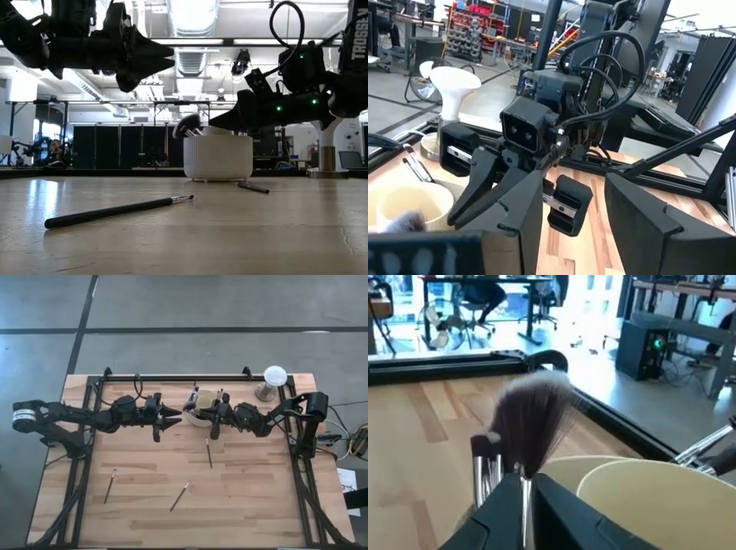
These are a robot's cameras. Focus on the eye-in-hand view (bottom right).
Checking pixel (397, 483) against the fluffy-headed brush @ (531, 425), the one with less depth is the fluffy-headed brush @ (531, 425).
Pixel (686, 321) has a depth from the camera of 3.37 m.
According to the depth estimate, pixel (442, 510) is 0.27 m from the camera.
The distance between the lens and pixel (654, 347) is 3.35 m.
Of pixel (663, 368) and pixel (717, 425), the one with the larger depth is pixel (663, 368).
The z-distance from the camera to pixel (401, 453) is 0.34 m.
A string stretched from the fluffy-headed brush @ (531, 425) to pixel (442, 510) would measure 0.17 m.
